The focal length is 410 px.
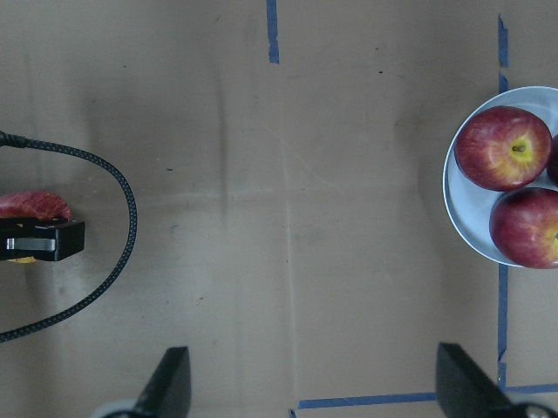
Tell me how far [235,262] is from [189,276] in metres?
0.052

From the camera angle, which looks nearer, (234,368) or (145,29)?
(145,29)

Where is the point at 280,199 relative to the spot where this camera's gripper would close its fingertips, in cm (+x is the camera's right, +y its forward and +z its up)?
(-1.2, 26.5, 6.9)

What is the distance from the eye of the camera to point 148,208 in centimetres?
42.4

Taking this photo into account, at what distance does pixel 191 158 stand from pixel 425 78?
253mm

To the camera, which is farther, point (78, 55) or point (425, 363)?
point (425, 363)

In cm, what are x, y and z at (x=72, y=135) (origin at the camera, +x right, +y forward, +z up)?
(-21.3, 41.4, 7.7)

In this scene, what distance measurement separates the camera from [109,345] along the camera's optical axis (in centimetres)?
43.9

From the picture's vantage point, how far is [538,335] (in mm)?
447

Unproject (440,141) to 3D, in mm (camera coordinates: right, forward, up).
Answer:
(167, 422, 72)

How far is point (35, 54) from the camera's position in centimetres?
40.4

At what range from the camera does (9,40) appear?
0.402 m

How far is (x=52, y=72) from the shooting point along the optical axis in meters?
0.407

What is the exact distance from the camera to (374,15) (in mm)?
406

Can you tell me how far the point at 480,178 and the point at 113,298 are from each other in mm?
389

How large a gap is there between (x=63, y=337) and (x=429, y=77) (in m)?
0.475

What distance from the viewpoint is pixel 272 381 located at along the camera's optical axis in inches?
17.66

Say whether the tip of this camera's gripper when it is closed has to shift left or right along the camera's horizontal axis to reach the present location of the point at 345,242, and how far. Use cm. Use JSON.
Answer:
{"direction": "right", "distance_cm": 5.8}

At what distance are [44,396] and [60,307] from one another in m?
0.103

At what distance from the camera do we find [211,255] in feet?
1.415

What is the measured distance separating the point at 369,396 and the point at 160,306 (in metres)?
0.252

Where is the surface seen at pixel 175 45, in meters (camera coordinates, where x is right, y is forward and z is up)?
(-0.105, 0.406, 0.166)

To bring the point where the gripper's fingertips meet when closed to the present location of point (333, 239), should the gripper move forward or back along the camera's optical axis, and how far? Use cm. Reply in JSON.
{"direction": "forward", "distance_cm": 27.1}

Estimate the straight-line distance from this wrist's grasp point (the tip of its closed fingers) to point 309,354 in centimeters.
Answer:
30.4

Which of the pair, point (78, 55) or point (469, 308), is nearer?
point (78, 55)
